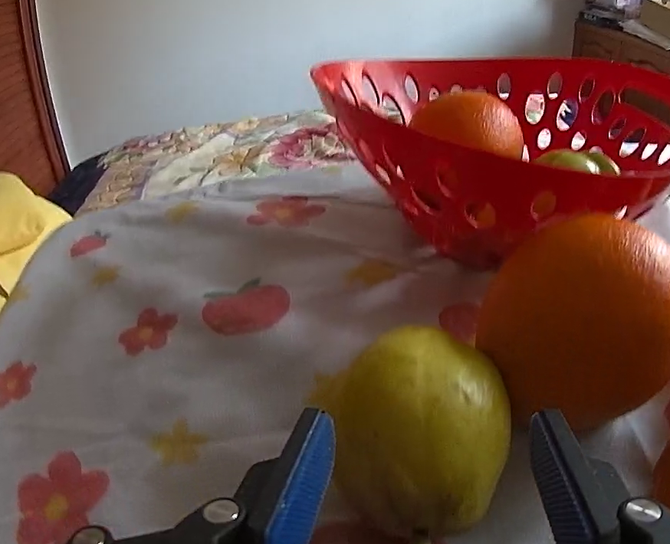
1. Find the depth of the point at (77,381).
Close to 21.8 centimeters.
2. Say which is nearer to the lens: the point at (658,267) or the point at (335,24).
Should be the point at (658,267).
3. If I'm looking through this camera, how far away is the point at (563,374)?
Roughly 13.3 centimeters from the viewpoint.
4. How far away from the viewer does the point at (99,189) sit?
100.9 centimeters or so.
